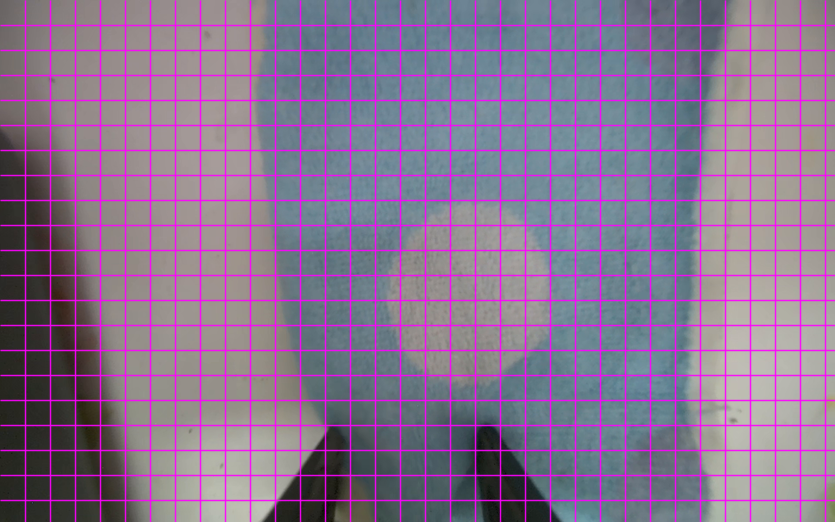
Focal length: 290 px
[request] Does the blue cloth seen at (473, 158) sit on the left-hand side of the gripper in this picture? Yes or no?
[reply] no
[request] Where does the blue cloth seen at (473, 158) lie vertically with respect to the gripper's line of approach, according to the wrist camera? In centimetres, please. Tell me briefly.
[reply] Around 7.7 cm up, I think.
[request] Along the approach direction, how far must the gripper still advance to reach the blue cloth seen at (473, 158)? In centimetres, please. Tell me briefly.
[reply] Close to 2.7 cm.
